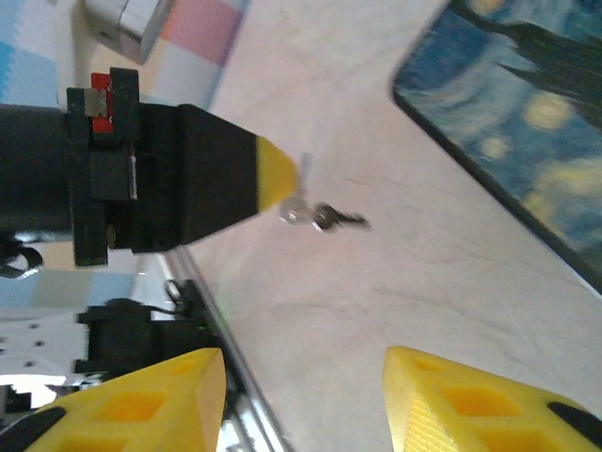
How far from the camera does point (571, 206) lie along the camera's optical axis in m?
0.125

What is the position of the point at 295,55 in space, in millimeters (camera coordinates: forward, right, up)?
(420, -1, 196)

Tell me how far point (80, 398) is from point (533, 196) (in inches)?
5.88

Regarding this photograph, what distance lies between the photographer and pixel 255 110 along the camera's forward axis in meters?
0.471

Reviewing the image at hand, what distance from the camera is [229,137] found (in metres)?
0.160

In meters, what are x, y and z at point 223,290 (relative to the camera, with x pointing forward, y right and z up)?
(0.467, -0.092, -0.080)

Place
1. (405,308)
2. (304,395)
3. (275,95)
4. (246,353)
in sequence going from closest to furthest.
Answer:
(405,308), (304,395), (246,353), (275,95)

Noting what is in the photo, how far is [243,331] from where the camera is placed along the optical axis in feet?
1.376

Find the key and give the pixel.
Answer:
[306,169]

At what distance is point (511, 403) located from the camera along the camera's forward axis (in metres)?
0.063

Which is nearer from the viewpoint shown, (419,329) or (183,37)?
(419,329)

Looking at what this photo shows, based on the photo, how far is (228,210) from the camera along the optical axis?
0.535 ft

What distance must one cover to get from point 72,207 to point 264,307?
29.4 centimetres

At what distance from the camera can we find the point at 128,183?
123mm

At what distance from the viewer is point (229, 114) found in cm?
52.7

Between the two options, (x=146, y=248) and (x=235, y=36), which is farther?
(x=235, y=36)

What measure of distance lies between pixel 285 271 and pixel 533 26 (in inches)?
11.19

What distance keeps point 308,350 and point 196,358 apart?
0.266m
